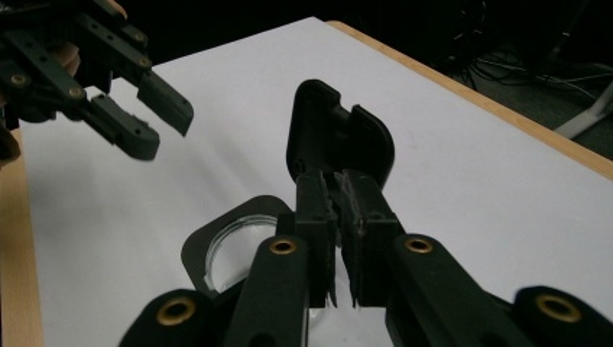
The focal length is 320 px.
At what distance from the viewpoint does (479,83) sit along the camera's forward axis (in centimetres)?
161.4

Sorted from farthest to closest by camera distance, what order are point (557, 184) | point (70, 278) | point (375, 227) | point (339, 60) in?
1. point (339, 60)
2. point (557, 184)
3. point (70, 278)
4. point (375, 227)

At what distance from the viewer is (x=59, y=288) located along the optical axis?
0.26 meters

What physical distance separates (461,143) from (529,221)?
109 mm

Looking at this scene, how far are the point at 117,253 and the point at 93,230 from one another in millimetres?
41

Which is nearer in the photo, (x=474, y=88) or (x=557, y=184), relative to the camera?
(x=557, y=184)

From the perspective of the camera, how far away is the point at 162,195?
32.0cm

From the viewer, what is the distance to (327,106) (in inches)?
6.83

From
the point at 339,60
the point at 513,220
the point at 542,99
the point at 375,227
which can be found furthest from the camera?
the point at 542,99

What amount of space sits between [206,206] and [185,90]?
0.689ft

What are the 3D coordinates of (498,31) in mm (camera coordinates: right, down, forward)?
(1010, -748, 1640)

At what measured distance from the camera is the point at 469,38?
5.134 feet

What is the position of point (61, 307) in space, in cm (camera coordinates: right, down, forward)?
(-19.5, 10.7, 24.9)

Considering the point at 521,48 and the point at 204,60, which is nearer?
the point at 204,60

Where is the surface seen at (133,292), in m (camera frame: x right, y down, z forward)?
(-0.141, 0.098, 0.255)

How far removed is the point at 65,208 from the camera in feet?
1.02

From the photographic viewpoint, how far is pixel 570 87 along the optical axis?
158.5cm

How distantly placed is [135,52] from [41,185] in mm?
242

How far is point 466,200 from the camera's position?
1.006 ft

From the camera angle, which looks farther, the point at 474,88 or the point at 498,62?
the point at 498,62

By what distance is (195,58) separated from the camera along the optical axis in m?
0.50

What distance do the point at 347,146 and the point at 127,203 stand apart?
0.25 metres

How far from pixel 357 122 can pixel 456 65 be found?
169.5cm
